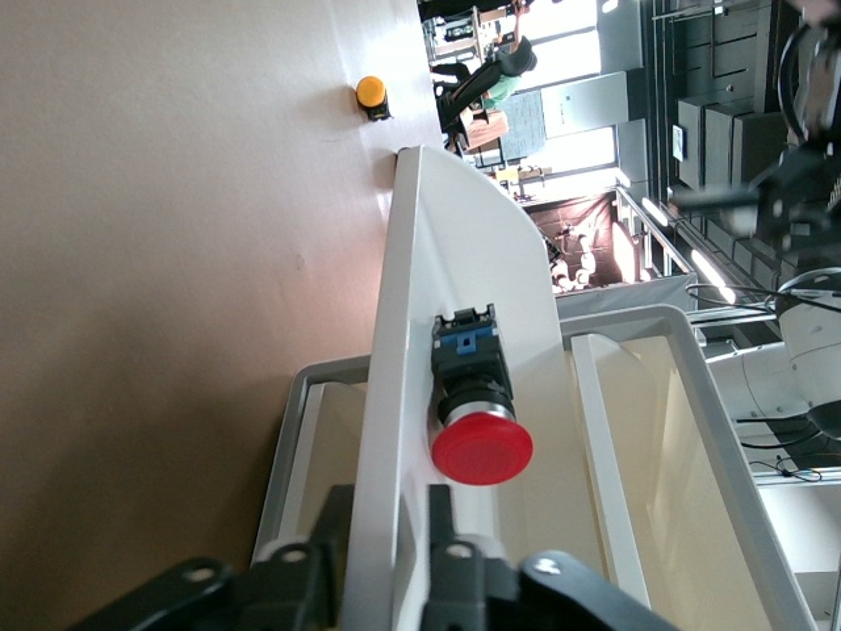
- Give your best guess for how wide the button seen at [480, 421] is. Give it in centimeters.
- 3.9 cm
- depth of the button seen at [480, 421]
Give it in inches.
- 7.7 in
